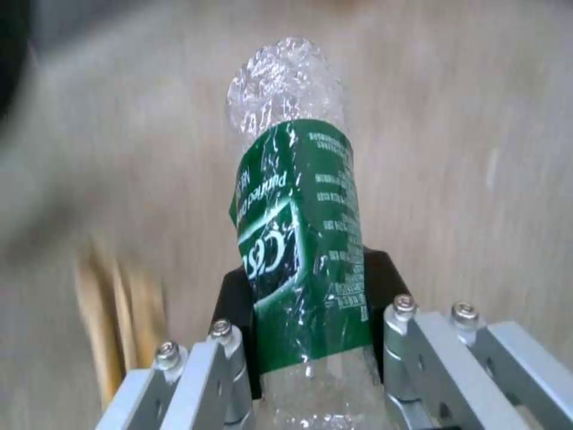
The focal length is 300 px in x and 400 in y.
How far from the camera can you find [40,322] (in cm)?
37.6

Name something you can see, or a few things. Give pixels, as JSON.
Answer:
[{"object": "bottle", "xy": [299, 227]}]

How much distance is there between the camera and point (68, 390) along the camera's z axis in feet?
1.088

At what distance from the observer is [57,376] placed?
341 mm

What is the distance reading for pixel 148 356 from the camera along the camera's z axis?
13.71 inches

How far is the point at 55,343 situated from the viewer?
1.187 feet

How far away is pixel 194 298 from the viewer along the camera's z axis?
0.373 metres

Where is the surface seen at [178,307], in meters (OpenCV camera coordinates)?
(-0.137, 0.091, 0.372)

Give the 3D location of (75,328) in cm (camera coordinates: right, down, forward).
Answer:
(-26.9, 11.2, 37.1)

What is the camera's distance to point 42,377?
341mm

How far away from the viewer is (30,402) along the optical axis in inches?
12.88
